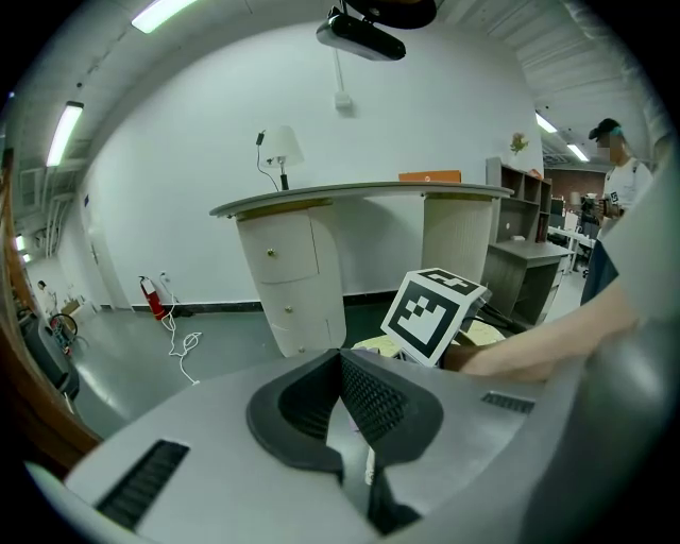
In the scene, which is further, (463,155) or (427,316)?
(463,155)

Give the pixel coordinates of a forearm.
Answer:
(553, 340)

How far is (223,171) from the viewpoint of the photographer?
795mm

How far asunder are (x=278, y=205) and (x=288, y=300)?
12.69 inches

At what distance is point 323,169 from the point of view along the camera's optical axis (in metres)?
0.83

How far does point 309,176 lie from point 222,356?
1.19 meters

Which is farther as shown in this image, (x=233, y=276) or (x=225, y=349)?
(x=233, y=276)

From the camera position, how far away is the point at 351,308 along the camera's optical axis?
113.8 cm

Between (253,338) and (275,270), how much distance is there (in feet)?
2.27

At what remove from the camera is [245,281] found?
1.10m

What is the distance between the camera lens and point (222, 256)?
101.8cm

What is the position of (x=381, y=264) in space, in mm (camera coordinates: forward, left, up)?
(1055, -297, 56)

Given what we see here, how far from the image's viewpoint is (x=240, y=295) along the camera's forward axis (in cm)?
114.7

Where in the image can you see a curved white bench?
[360, 196]

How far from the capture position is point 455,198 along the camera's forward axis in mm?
450

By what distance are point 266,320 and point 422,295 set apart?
1.18m

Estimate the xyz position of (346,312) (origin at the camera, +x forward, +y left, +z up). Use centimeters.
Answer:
(110.3, -6.4, -28.4)

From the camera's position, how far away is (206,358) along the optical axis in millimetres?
759

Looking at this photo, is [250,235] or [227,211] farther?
[250,235]
